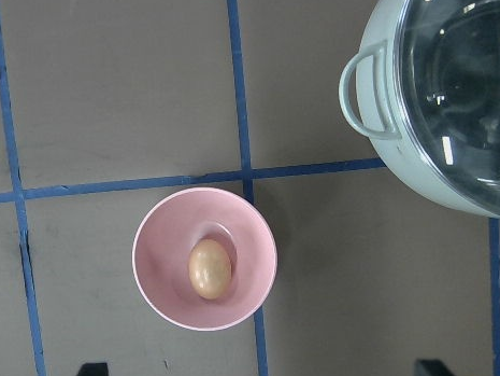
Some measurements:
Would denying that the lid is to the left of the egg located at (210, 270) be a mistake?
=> No.
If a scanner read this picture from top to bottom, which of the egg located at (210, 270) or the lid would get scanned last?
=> The egg.
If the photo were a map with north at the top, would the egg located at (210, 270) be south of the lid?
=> Yes.
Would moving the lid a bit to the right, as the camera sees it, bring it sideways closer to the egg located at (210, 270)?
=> No.
